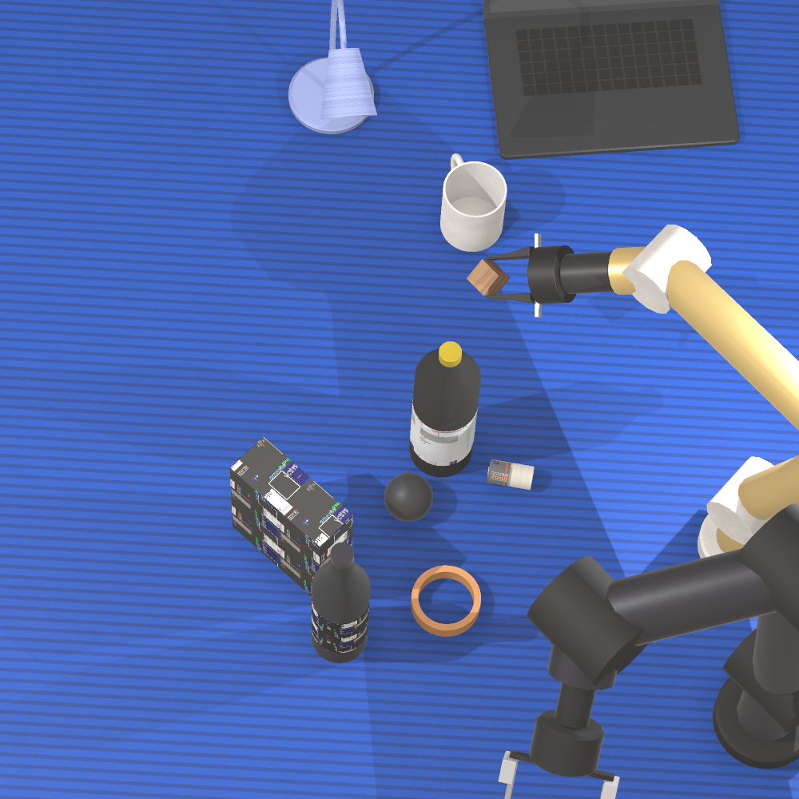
In this picture, how far from the camera is the mug near (472, 204)? A rough figure will do.
4.6 m.
In this picture, how far from the camera is point (590, 81)? A rough figure will do.
4.7 m.
In this picture, how far from the camera is the cube near (488, 277)? A rough figure will do.
4.3 m.
In this picture, how far from the camera is the bottle near (340, 606)? A rough figure will do.
4.1 m.
In this picture, how far from the camera is the ball near (408, 497)? A rough figure will do.
4.3 m.
